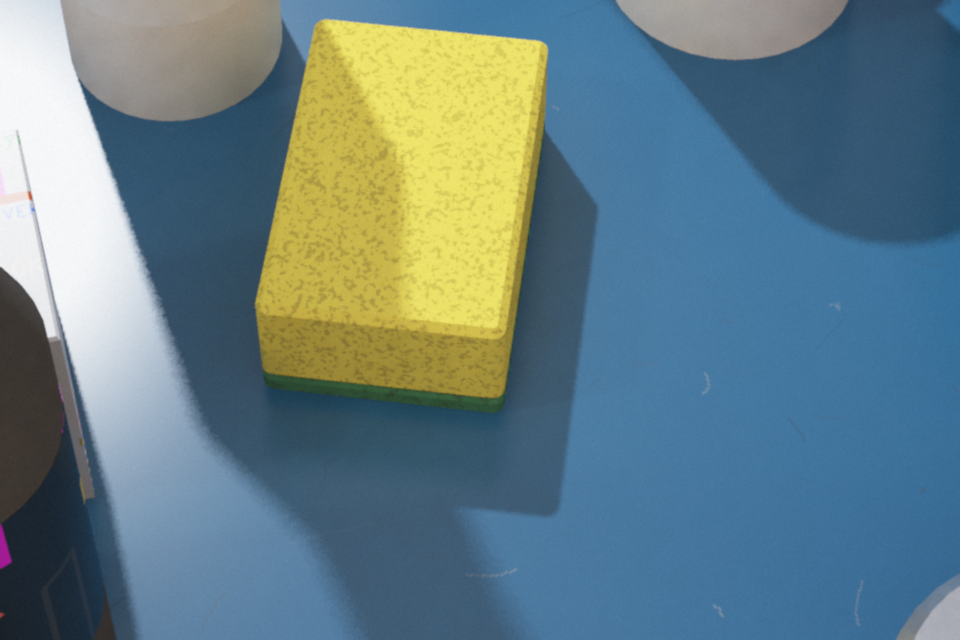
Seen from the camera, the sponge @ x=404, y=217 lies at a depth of 27.3 inches.
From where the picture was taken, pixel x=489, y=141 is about 27.8 inches away.
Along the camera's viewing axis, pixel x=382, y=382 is 27.4 inches out.
